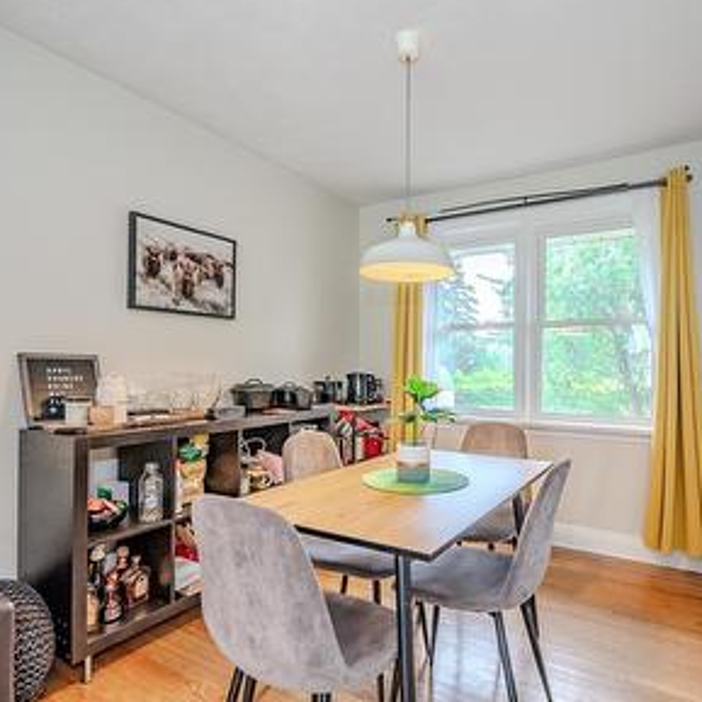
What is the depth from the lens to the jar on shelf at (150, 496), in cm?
214.3
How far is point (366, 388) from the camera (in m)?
3.605
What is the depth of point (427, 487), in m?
1.816
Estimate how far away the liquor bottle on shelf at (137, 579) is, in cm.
212.6
